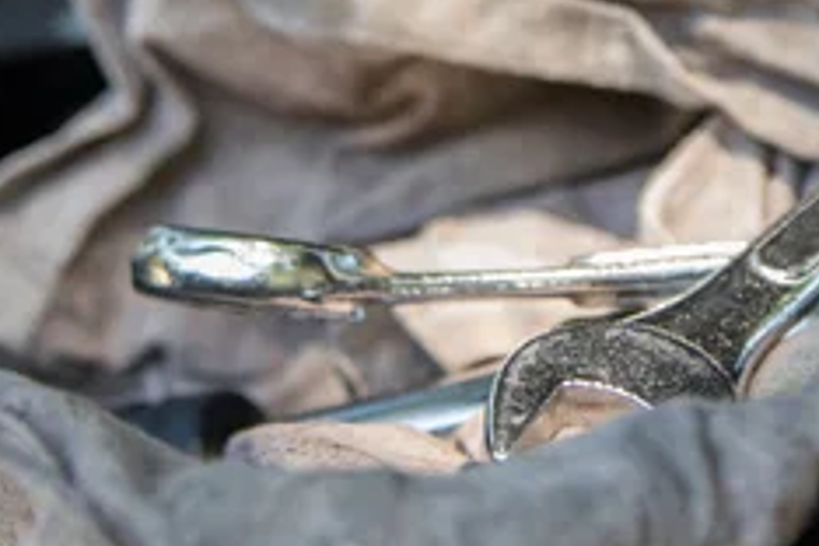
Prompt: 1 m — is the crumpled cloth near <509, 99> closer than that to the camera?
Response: Yes

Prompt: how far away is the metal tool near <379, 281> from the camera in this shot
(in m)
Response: Roughly 0.495 m

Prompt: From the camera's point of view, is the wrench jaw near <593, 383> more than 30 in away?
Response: No

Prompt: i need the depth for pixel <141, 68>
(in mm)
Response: Roughly 533 mm

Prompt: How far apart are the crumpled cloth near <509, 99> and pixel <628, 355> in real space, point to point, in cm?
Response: Roughly 8.5 cm

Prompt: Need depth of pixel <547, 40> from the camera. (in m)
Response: Roughly 0.522 m

